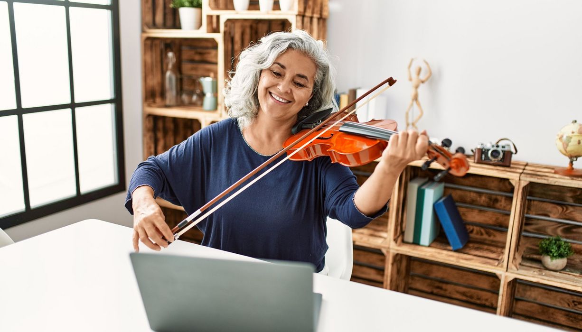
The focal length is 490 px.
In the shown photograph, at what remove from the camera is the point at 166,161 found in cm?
167

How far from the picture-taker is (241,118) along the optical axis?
1727 mm

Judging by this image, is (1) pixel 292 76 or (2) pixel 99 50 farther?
(2) pixel 99 50

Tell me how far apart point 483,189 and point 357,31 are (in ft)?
3.42

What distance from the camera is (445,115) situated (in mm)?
2455

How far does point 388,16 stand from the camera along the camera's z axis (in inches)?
98.0

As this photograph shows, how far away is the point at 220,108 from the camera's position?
2.70m

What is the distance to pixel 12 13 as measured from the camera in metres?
2.20

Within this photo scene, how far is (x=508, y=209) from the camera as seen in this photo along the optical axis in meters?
2.46

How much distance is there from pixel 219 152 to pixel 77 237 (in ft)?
1.73

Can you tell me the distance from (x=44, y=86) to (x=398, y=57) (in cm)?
178

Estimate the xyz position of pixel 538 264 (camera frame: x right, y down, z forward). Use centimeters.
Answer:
(114, 46, 227)

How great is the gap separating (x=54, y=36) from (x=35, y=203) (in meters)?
0.84

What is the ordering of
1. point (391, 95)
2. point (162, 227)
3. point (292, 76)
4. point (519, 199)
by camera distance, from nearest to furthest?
point (162, 227)
point (292, 76)
point (519, 199)
point (391, 95)

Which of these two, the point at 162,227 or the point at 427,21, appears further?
the point at 427,21

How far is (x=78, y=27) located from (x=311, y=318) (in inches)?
89.4

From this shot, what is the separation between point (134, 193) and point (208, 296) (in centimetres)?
60

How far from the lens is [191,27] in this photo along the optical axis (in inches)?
110

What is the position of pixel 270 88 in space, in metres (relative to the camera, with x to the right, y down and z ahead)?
(-0.07, -0.25, 1.61)

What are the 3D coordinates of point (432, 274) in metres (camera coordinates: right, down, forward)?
(0.78, 0.60, 2.71)

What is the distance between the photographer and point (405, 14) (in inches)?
96.2

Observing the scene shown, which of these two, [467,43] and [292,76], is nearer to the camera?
[292,76]

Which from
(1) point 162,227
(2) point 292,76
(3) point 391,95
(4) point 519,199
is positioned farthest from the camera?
(3) point 391,95
